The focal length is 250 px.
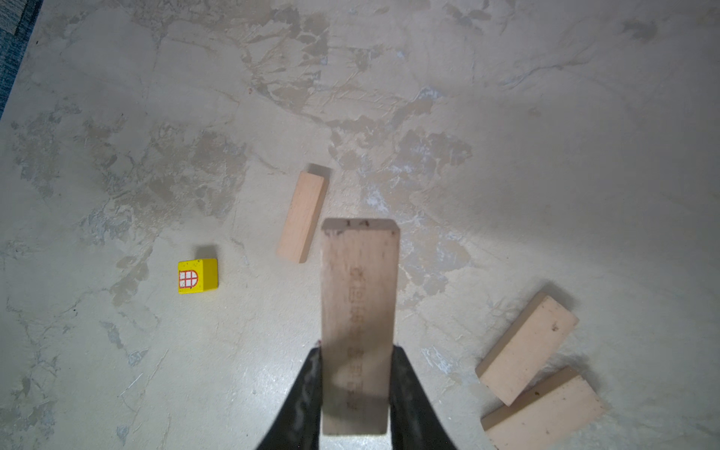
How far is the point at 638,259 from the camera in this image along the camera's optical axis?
181 mm

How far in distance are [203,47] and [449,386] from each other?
41.1 centimetres

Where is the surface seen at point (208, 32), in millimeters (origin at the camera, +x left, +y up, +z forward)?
(172, 207, 296)

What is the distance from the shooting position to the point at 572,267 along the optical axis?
19.0cm

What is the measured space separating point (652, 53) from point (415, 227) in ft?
0.710

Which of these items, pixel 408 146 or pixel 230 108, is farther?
pixel 230 108

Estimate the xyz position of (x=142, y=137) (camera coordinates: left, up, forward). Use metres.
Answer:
(0.253, 0.093, 0.301)

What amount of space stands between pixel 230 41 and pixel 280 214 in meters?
0.200

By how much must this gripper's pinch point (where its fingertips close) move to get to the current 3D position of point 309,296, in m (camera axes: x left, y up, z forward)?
(0.041, -0.014, 0.138)

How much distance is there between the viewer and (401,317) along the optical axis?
0.698 feet

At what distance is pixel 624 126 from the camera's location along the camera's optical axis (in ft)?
0.630

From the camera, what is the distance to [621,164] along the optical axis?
19.0 cm

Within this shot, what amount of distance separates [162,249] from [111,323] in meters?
0.099

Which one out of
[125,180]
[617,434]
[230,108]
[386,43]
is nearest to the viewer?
[617,434]

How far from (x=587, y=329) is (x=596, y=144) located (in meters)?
0.130

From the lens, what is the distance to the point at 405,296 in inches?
8.42

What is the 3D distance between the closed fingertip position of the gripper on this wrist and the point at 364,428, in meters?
0.018

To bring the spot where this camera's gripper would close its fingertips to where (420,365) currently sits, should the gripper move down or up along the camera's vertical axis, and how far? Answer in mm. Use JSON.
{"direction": "down", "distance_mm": 59}

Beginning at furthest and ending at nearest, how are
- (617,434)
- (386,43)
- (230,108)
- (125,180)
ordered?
(125,180), (230,108), (386,43), (617,434)

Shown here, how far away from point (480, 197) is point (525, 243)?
4.7 cm

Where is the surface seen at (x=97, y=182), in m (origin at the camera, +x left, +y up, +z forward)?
(0.316, 0.045, 0.309)

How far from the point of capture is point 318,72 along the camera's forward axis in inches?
10.10

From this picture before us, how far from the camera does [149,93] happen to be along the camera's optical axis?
0.306m

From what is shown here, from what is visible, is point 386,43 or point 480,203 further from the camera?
point 386,43

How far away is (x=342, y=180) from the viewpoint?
23.8cm

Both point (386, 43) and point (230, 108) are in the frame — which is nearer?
point (386, 43)

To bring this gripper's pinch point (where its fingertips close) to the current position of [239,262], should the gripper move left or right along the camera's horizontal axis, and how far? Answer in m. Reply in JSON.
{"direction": "left", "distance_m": 0.115}
